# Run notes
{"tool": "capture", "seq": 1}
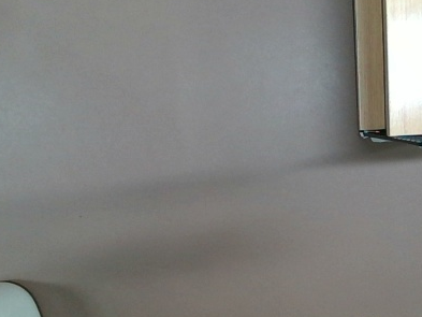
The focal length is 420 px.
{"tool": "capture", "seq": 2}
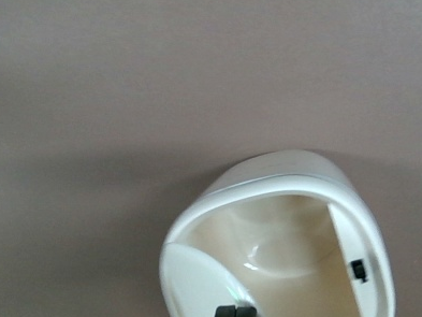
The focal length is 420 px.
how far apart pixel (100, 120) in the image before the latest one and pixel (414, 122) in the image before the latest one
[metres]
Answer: 0.425
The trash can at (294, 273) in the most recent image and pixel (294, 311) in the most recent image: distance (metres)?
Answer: 0.034
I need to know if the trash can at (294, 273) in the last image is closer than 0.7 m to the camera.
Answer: yes
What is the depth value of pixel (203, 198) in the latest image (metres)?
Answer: 0.233
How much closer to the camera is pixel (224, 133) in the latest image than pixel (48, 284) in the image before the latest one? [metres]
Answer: 0.308
